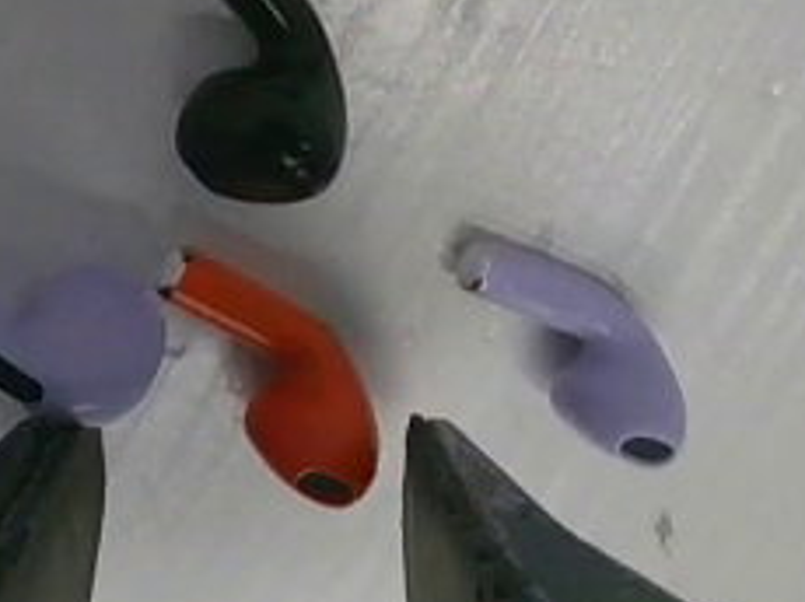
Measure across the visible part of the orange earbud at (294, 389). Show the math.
True size ≈ 3.0 cm
Endpoints: (221, 263), (359, 499)
Size in pixels = √((359 - 221)² + (499 - 263)²) = 273 px
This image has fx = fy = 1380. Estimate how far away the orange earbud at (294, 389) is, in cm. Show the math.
Depth = focal length · true size / size in pixels = 1380 · 3.0 / 273 = 15.2 cm
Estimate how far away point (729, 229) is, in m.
0.155
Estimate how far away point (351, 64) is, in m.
0.136
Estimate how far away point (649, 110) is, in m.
0.146
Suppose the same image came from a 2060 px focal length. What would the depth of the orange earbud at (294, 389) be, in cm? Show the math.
Depth = focal length · true size / size in pixels = 2060 · 3.0 / 273 = 22.6 cm
